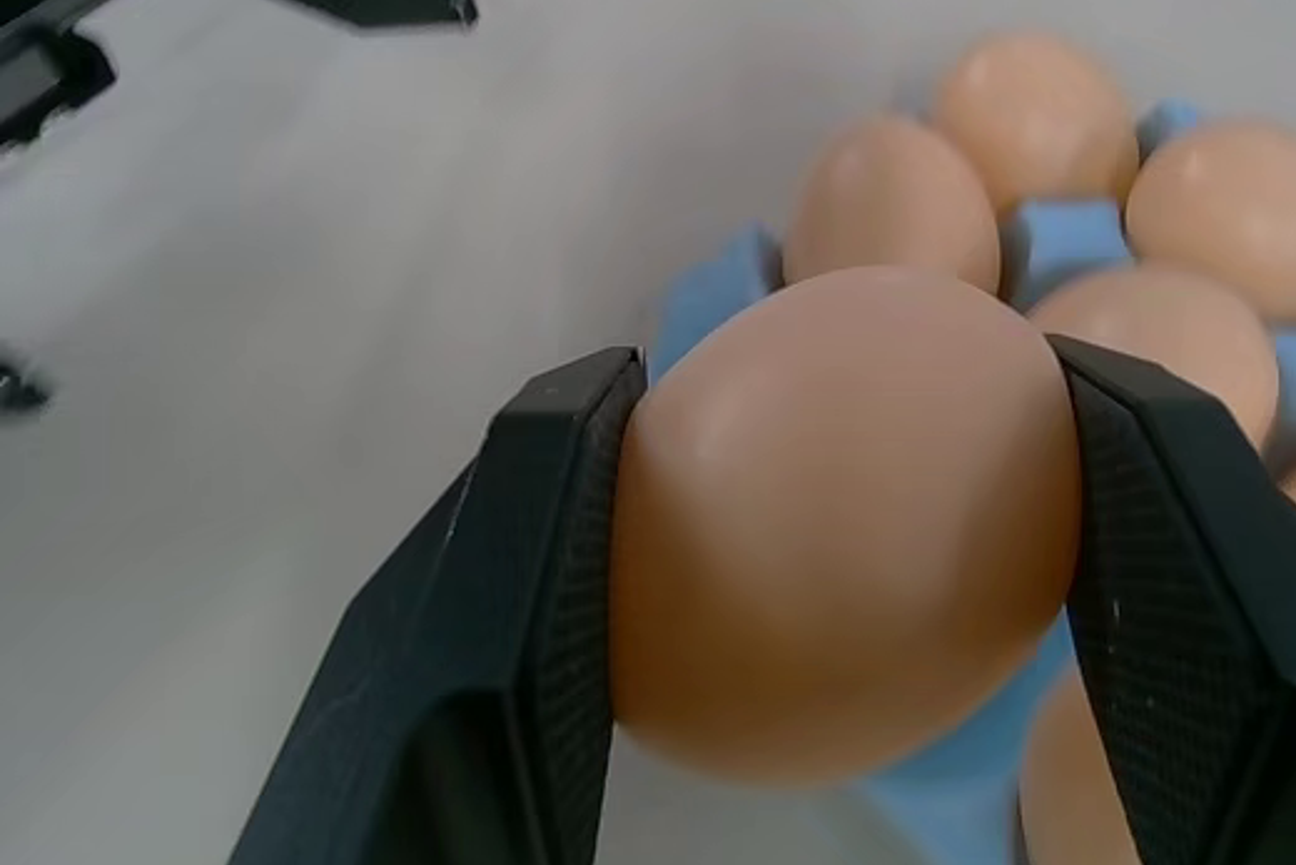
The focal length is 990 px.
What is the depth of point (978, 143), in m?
0.199
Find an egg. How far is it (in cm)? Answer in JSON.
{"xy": [851, 482], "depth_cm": 7.9}
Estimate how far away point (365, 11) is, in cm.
19.3
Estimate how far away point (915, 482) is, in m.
0.079
